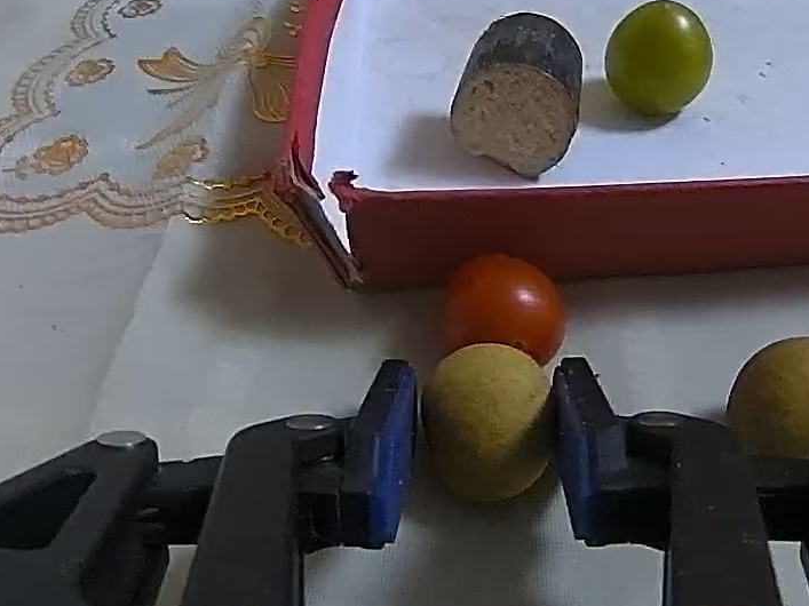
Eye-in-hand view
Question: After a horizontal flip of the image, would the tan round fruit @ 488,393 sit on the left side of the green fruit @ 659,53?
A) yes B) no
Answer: B

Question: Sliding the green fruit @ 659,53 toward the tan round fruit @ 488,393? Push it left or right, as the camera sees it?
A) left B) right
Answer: A

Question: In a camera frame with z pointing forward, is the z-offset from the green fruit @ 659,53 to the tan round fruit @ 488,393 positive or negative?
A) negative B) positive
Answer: A

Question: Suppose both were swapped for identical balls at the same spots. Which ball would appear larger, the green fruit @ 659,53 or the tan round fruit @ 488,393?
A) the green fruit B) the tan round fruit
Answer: B

